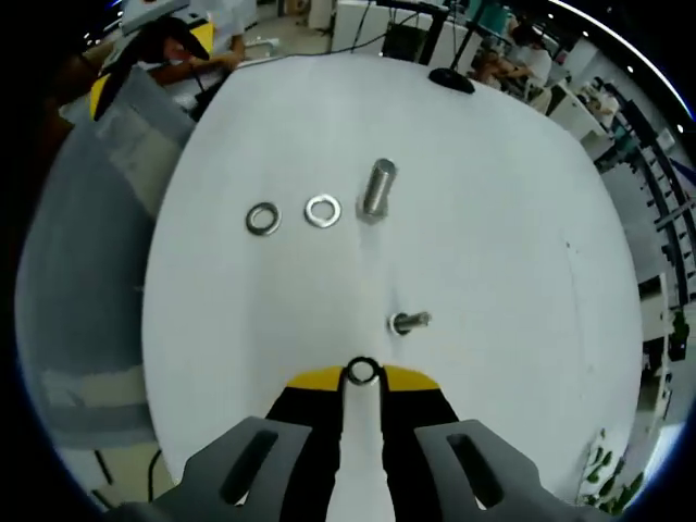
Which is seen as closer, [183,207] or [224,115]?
[183,207]

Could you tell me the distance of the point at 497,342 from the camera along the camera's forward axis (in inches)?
7.64

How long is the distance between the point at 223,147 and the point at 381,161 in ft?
0.693

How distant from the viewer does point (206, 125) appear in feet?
0.793

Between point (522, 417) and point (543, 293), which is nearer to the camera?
point (522, 417)

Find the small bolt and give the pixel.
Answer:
[410, 322]

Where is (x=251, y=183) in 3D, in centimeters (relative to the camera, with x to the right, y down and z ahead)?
(-10.9, -8.7, 21.6)

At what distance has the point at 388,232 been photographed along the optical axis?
8.47 inches

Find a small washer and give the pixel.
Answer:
(361, 371)

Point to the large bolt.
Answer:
(377, 189)

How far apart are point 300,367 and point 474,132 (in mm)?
404

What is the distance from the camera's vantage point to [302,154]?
23.4 centimetres

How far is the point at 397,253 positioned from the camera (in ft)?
0.687

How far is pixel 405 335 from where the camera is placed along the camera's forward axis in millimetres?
186

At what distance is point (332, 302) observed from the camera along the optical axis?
0.620 ft

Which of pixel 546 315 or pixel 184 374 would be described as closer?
pixel 184 374

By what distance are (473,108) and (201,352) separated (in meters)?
0.553

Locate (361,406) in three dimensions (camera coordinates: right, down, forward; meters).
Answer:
(0.005, 0.116, 0.165)

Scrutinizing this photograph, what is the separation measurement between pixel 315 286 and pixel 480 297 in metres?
0.159

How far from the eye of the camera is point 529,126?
35.8cm
